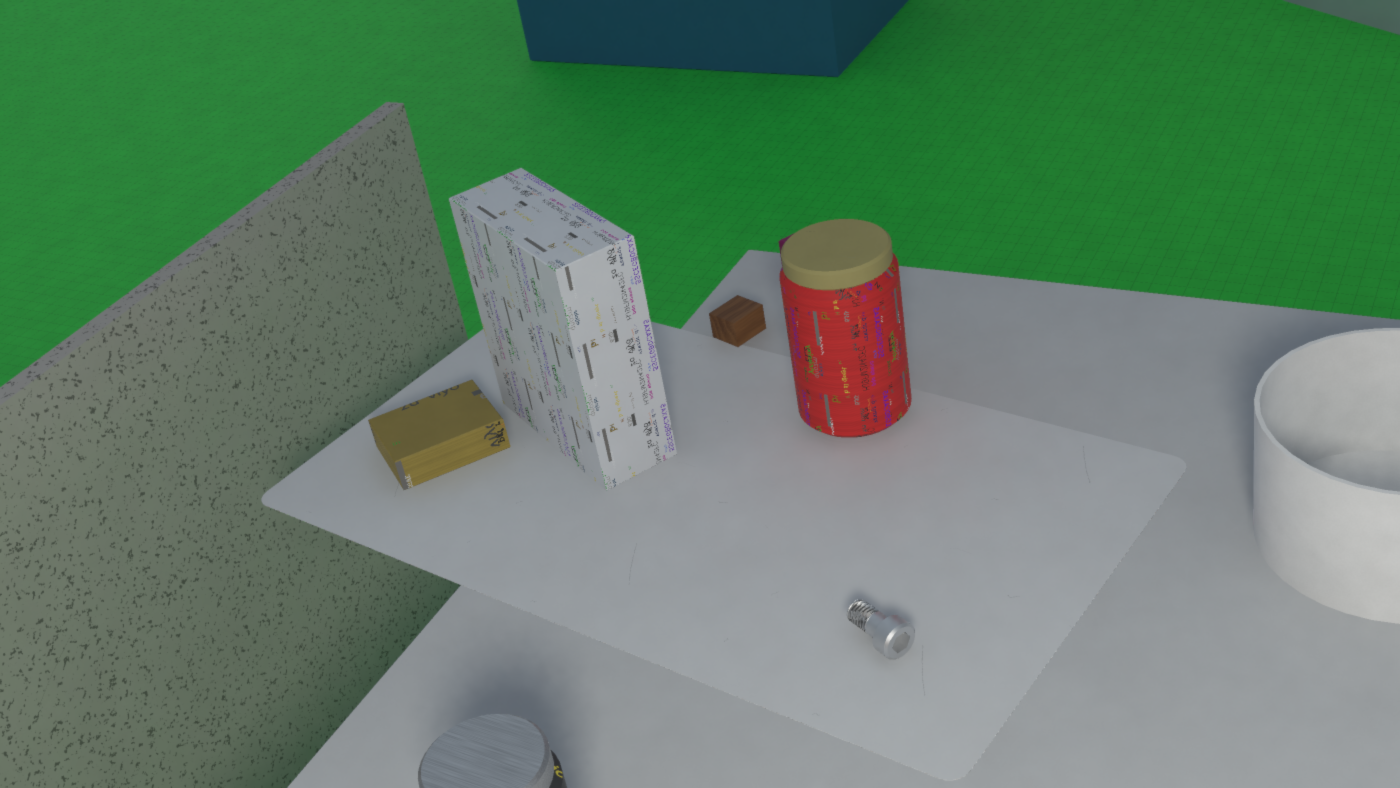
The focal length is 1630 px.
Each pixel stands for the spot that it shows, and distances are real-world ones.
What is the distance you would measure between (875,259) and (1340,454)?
32.9 centimetres

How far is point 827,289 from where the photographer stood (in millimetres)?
1097

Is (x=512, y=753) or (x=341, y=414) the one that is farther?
(x=341, y=414)

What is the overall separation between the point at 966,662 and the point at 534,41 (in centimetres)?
337.7

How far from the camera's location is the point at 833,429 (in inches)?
45.69

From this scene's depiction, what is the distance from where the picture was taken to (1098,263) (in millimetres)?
2926

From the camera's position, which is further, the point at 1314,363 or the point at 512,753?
the point at 1314,363

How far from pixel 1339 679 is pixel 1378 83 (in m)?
2.761

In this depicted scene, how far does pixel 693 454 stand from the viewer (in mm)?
1180

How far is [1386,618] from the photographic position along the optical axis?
3.077 ft

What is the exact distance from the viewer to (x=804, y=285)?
1104mm

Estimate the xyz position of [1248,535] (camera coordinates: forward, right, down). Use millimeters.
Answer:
(1018, 343, 88)

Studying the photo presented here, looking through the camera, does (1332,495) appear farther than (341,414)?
No

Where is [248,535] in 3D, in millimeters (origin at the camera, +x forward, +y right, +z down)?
(1417, -393, 123)

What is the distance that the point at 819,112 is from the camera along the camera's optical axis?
364.0cm

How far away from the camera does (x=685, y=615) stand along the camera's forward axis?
103.6 cm

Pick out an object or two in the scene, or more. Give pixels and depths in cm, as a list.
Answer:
- box (566, 324): 108.3 cm
- jar (845, 327): 110.9 cm

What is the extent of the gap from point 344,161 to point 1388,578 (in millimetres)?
945
